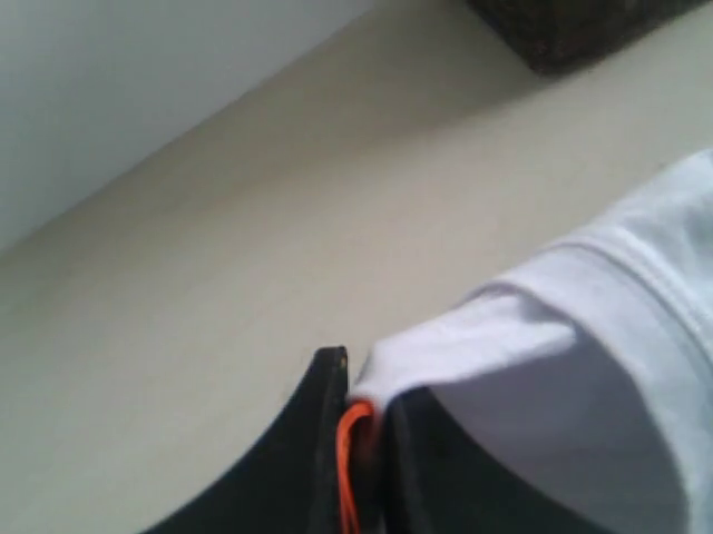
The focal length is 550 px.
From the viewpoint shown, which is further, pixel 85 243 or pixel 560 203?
pixel 85 243

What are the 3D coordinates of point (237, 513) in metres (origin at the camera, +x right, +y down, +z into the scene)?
(-0.013, 0.030, 0.062)

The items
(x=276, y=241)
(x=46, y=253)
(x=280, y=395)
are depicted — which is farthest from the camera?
(x=46, y=253)

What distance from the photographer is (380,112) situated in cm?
54.5

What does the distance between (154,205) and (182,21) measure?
0.621 feet

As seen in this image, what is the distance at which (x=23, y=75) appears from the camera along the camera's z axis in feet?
1.721

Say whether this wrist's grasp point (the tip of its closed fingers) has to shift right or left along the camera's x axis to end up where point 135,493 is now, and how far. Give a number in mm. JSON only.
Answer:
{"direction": "left", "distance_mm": 157}

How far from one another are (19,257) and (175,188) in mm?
190

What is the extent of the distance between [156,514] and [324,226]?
0.250 m

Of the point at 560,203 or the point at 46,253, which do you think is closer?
the point at 560,203

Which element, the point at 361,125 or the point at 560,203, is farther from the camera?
the point at 361,125

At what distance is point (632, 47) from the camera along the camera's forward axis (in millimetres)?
483

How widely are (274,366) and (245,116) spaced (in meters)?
0.316

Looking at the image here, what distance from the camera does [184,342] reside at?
1.504 ft

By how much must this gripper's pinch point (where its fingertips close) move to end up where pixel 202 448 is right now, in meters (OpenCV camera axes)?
(-0.111, 0.116, 0.276)

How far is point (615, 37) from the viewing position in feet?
1.569

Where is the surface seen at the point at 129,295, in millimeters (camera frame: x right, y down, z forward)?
(-209, 49, 512)

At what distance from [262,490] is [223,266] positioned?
17.32 inches

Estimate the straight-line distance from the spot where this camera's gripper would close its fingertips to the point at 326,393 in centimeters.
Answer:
2.8

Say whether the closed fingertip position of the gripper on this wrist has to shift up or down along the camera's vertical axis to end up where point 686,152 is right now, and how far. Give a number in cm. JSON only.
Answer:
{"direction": "up", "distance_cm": 9.7}

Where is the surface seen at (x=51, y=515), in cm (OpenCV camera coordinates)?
(-22.1, 20.0, 40.4)

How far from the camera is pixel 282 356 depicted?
1.373 ft

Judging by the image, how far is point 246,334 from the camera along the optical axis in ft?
1.451

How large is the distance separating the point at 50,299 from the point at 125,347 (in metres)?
0.127

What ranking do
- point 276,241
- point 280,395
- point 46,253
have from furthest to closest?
point 46,253 > point 276,241 > point 280,395

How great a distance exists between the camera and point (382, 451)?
0.274ft

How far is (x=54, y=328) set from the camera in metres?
0.520
